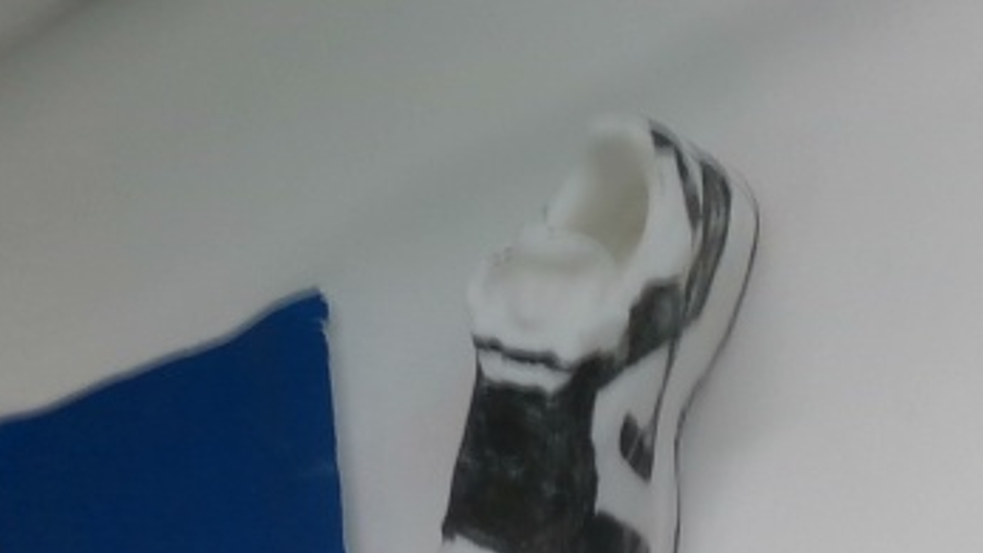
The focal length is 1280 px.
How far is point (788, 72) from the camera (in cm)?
38.4
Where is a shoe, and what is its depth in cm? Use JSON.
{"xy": [584, 406], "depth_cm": 30.3}
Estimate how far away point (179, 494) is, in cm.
42.1
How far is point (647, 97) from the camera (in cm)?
40.6
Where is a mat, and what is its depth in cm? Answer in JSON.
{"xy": [185, 489], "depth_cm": 42.1}
